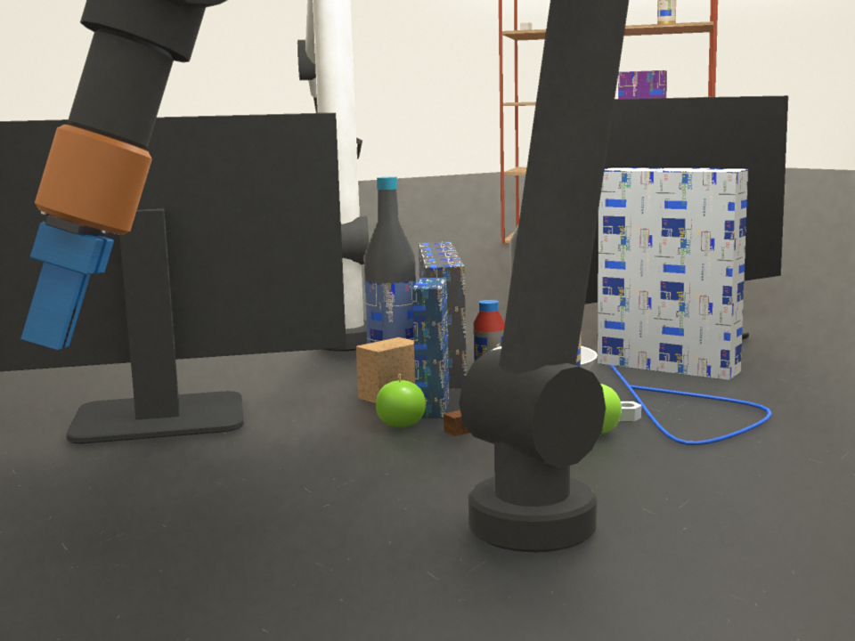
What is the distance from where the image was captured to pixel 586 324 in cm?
189.3

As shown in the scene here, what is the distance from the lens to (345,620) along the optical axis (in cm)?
80.4

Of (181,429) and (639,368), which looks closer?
(181,429)

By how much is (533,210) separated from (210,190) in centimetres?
55.3

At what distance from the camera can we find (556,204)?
2.963 ft

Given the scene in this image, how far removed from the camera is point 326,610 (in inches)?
32.36

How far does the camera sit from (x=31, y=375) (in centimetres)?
162.2

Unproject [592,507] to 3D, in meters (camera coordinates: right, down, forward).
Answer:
(0.152, 0.173, 0.940)

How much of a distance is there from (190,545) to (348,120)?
0.943 metres

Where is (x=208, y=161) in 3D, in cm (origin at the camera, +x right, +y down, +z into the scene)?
(-28.0, -20.4, 130.9)

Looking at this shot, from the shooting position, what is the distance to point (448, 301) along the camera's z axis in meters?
1.450

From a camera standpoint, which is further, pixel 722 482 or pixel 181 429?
pixel 181 429

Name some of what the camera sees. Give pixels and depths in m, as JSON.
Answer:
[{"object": "monitor", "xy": [188, 264], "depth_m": 1.329}, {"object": "box", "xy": [383, 365], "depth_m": 1.396}]

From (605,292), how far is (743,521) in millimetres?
637

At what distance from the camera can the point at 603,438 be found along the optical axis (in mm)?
1233

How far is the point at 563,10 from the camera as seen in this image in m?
0.900

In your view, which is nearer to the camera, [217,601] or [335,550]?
[217,601]

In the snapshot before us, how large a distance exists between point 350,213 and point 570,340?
86.1cm
